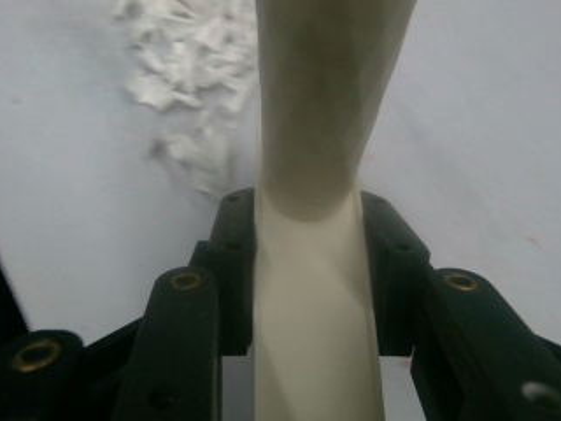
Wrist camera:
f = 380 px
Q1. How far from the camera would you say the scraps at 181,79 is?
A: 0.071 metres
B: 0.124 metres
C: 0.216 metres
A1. C: 0.216 metres

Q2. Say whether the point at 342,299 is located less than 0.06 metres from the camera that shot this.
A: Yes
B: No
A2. B: No

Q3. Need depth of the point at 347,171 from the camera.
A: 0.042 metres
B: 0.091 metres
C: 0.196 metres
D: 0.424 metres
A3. B: 0.091 metres

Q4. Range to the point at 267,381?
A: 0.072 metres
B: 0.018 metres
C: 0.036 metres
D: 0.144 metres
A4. A: 0.072 metres

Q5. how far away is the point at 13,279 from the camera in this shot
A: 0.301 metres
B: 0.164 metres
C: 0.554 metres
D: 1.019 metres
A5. B: 0.164 metres

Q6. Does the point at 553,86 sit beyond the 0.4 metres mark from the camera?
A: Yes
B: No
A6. B: No

